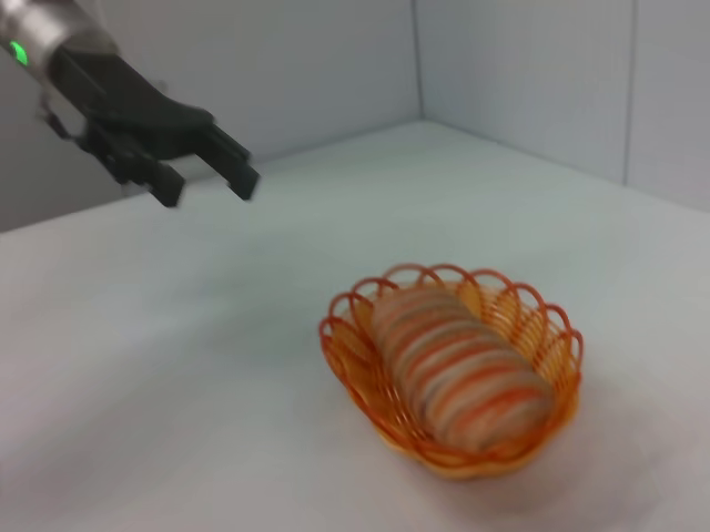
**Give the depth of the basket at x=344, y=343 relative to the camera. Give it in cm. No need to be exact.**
40 centimetres, roughly.

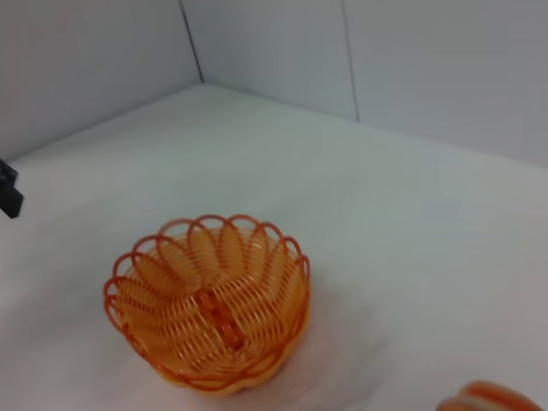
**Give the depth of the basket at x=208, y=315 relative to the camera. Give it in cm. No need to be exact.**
40 centimetres, roughly.

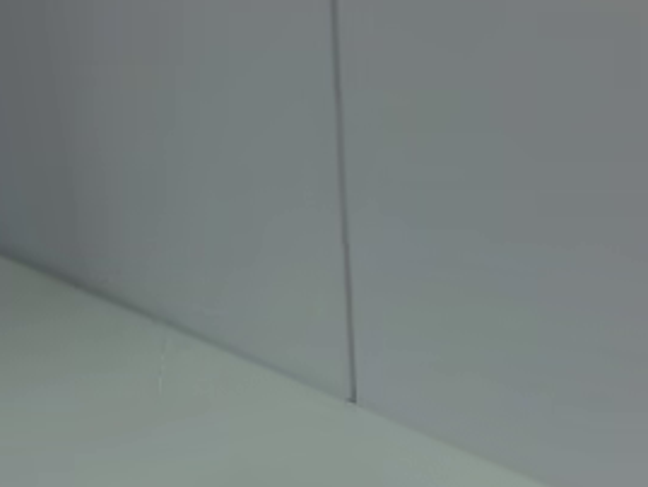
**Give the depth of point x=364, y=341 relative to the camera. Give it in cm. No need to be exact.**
66 centimetres, roughly.

